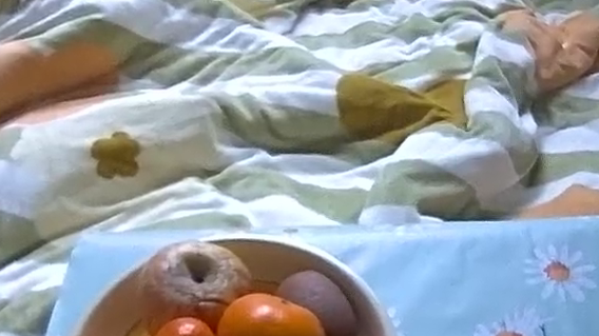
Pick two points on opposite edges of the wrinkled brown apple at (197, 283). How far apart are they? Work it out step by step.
Real size ≈ 6.5 cm
Endpoints: (139, 287), (251, 281)
Size in the image = √((251 − 139)² + (287 − 281)²) = 112 px
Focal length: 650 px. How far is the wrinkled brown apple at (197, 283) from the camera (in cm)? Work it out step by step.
Distance = focal length × real size / size in the image = 650 × 6.5 / 112 = 37.7 cm
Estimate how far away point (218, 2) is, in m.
1.001
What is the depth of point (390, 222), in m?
0.645
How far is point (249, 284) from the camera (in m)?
0.377
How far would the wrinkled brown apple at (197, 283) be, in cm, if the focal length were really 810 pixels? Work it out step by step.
Distance = focal length × real size / size in the image = 810 × 6.5 / 112 = 47.0 cm
